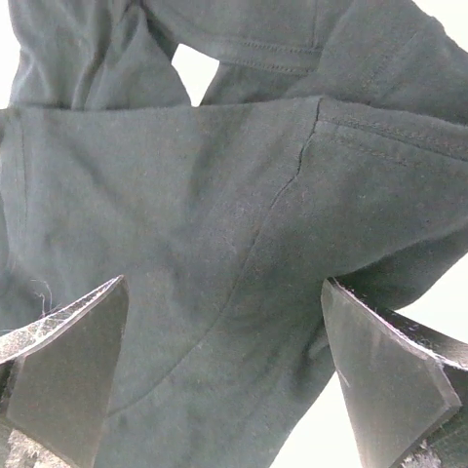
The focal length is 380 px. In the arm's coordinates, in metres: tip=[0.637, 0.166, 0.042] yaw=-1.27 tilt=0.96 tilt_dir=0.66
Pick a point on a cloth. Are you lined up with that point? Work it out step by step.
Cloth: pixel (353, 150)
Spot straight below the gripper: (227, 287)
Offset right in the picture ≈ 0.050 m
Offset up in the picture ≈ 0.048 m
Picture right, in the arm's axes = (cos(yaw), sin(yaw)) = (cos(-1.27), sin(-1.27)) = (0.296, -0.955)
Picture up, in the arm's axes = (-sin(yaw), cos(yaw)) = (0.955, 0.296)
Move = offset right × picture right + offset up × picture up = 0.050 × (0.296, -0.955) + 0.048 × (0.955, 0.296) = (0.061, -0.034) m
Target = tip + move = (0.637, 0.166) + (0.061, -0.034) = (0.698, 0.132) m
Length of the move = √(0.061² + (-0.034)²) = 0.070 m
Lined up (within 0.02 m)? 0.070 ≥ 0.02, so no
